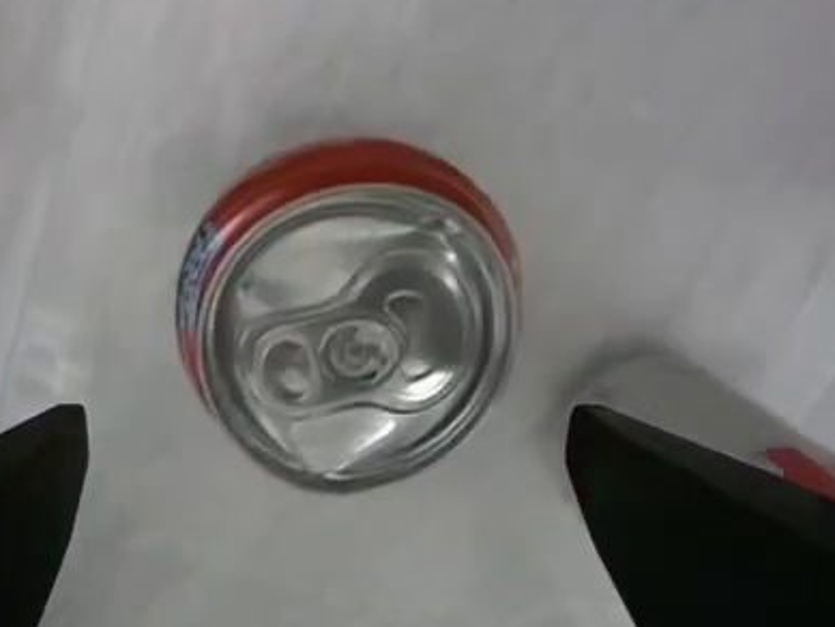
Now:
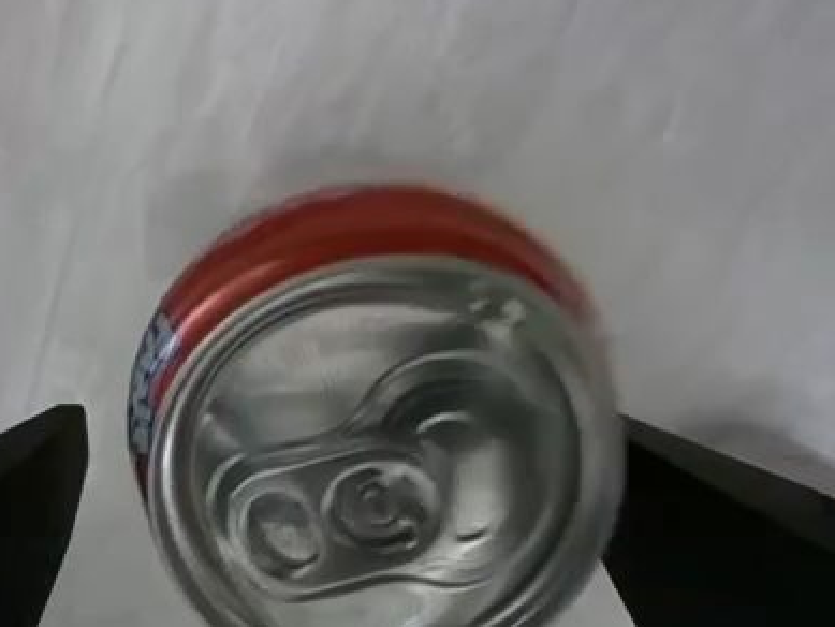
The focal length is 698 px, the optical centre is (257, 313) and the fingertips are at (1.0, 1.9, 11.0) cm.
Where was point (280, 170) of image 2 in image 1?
[265, 129]
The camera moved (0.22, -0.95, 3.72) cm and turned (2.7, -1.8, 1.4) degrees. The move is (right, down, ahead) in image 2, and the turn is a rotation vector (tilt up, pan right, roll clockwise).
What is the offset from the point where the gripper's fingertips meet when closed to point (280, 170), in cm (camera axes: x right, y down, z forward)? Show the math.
In image 1: (265, 129)
Lens distortion: small
Without the rotation = (265, 129) rotated by (-2.7, 1.8, -1.4) degrees = (283, 163)
Parallax in y = 163 - 170 = -7 px, too small to triangulate
Depth by eye: about 18.6 cm
Right of the camera = (x - centre x) * depth / focal length = (280 - 257) * 18.6 / 698 = 0.6 cm
Down from the camera = (y - centre y) * depth / focal length = (170 - 313) * 18.6 / 698 = -3.8 cm
Offset = (right, down, depth) - fingertips = (0.6, -3.8, 18.6) - (1.0, 1.9, 11.0) = (-0.4, -5.7, 7.6) cm
Between the fingers? no
